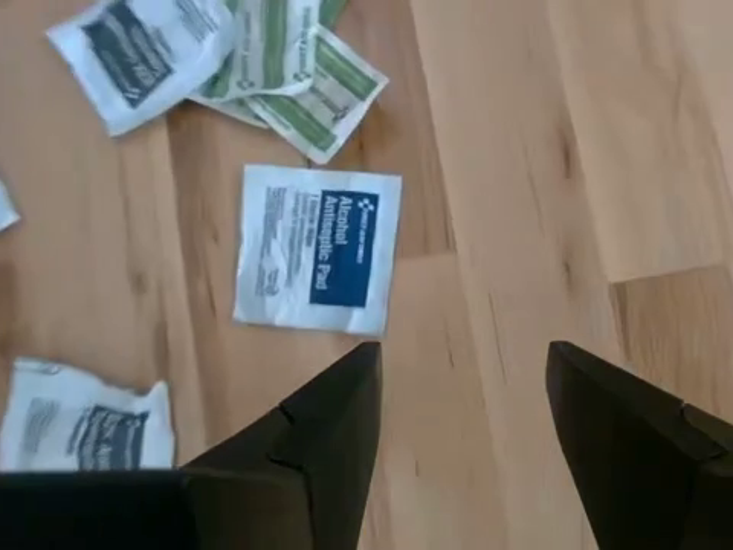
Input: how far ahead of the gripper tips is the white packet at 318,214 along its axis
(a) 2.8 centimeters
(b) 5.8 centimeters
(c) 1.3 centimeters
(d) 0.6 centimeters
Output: b
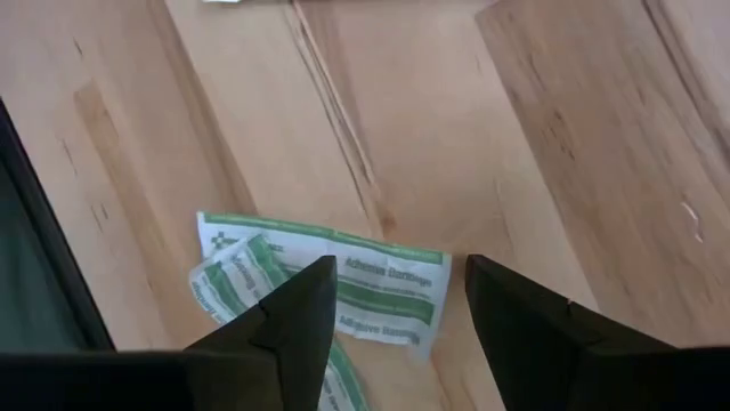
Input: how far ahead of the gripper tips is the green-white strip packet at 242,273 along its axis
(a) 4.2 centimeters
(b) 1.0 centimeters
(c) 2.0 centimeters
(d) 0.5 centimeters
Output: c
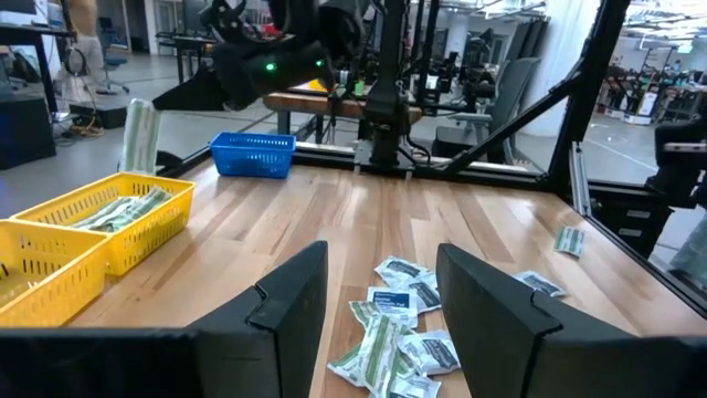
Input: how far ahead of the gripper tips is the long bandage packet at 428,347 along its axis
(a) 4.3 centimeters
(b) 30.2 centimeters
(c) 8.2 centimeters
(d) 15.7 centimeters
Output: d
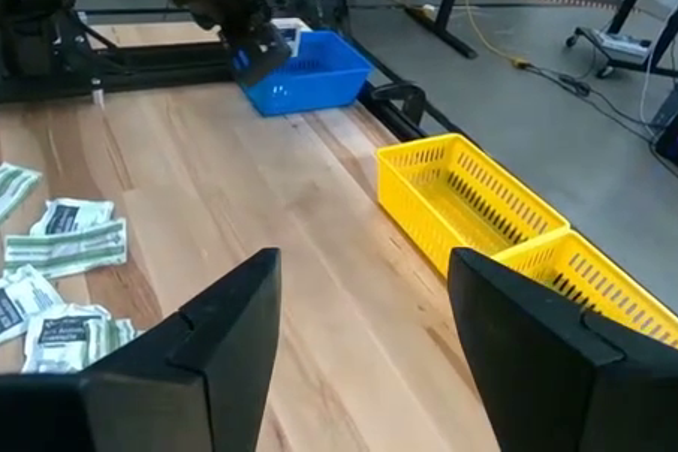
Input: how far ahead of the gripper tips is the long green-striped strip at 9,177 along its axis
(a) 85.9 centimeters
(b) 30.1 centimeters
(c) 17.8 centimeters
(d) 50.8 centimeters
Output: b
